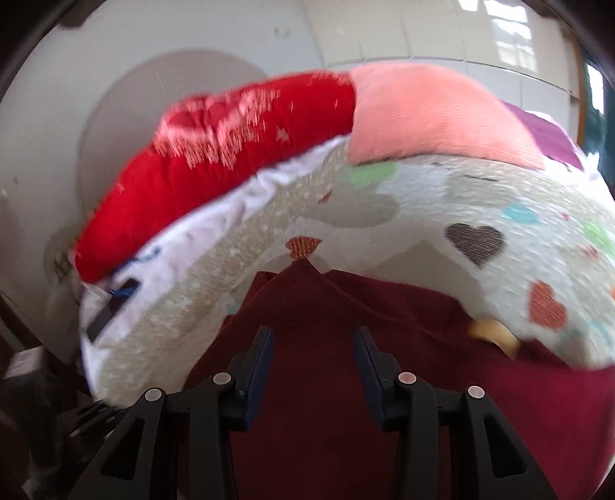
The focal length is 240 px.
What is the depth value of the spot at pixel (229, 336)?
=> 188 millimetres
I want to know how far the spot at pixel (388, 84) is from the camera.
=> 347 millimetres
For this image, determine the depth of the spot at pixel (275, 292).
=> 211 millimetres
As seen in the photo, which lies farther from the camera: the spot at pixel (396, 227) or the spot at pixel (325, 302)?
=> the spot at pixel (396, 227)
Say which is nearer to the lens: the spot at pixel (319, 301) or the spot at pixel (372, 184).
=> the spot at pixel (319, 301)
